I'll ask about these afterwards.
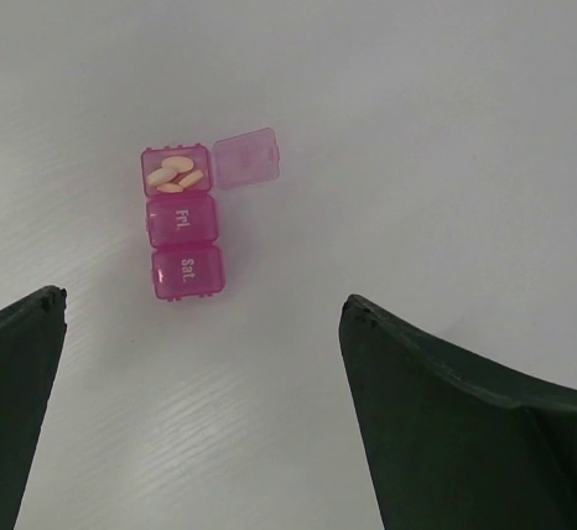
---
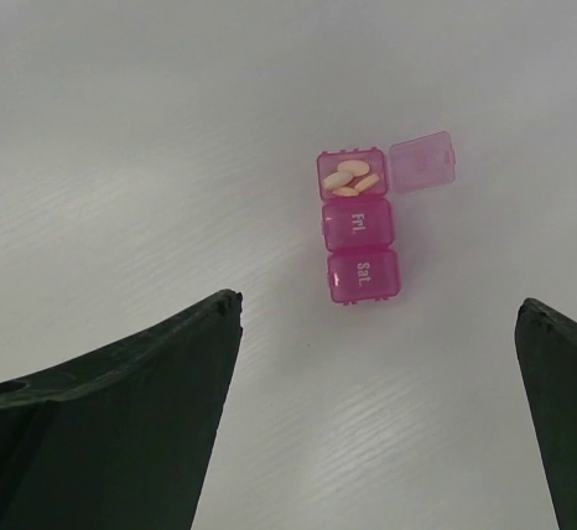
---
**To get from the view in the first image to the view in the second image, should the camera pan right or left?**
left

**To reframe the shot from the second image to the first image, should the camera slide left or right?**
right

